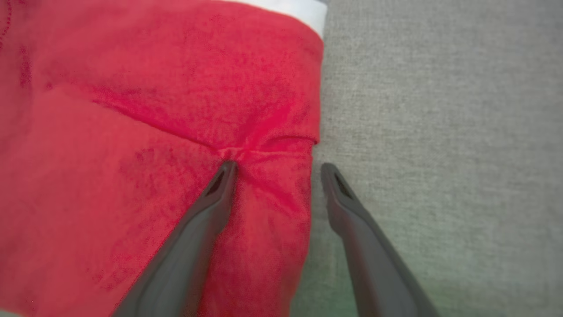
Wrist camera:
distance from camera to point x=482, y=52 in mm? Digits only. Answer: 114
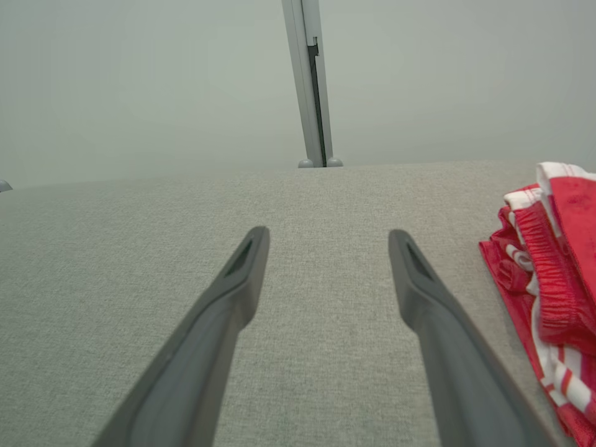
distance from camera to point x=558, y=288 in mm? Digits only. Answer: 149
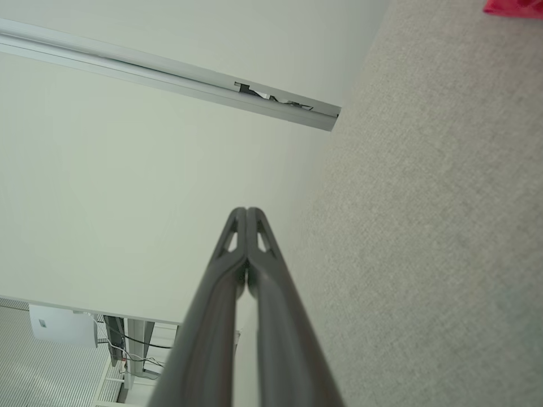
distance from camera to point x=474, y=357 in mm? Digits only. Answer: 144
